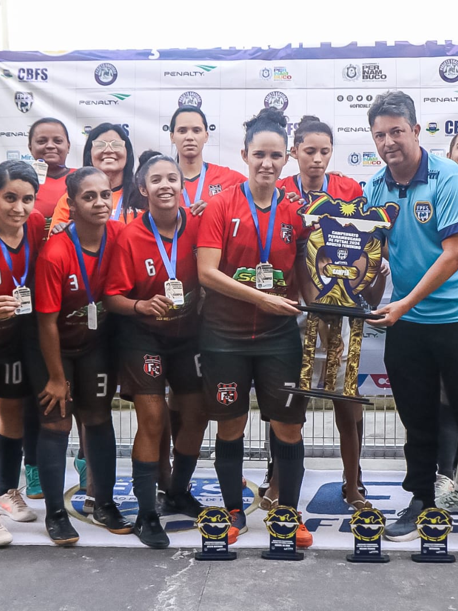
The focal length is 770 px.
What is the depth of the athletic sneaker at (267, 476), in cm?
477.3
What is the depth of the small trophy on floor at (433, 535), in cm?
359.0
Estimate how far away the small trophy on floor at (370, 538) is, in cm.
359.6
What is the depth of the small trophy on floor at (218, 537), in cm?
362.9
